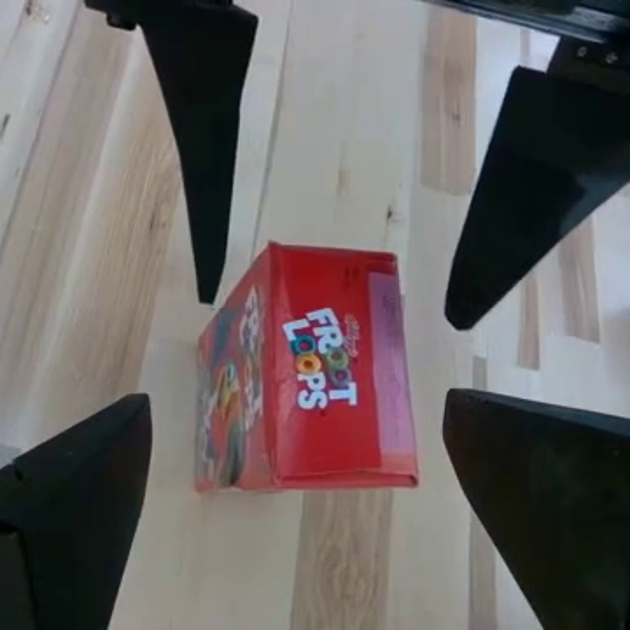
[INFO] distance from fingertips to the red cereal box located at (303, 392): 5.0 centimeters
